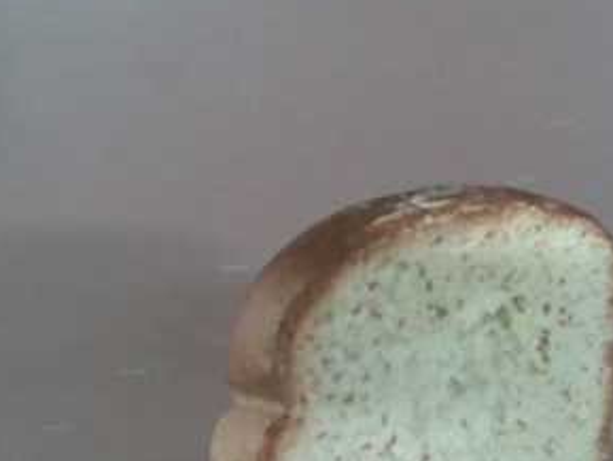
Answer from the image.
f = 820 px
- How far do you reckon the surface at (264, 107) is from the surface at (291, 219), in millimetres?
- The surface at (264, 107) and the surface at (291, 219) sit about 44 mm from each other.
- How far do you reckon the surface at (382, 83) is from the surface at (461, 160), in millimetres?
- The surface at (382, 83) and the surface at (461, 160) sit about 43 mm from each other.
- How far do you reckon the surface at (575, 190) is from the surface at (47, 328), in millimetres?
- The surface at (575, 190) and the surface at (47, 328) sit about 217 mm from each other.
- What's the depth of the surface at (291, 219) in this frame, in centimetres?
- The surface at (291, 219) has a depth from the camera of 32.4 cm.
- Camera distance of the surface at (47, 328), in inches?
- The distance from the camera to the surface at (47, 328) is 12.7 in.
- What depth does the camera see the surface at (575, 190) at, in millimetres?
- The estimated depth of the surface at (575, 190) from the camera is 329 mm.
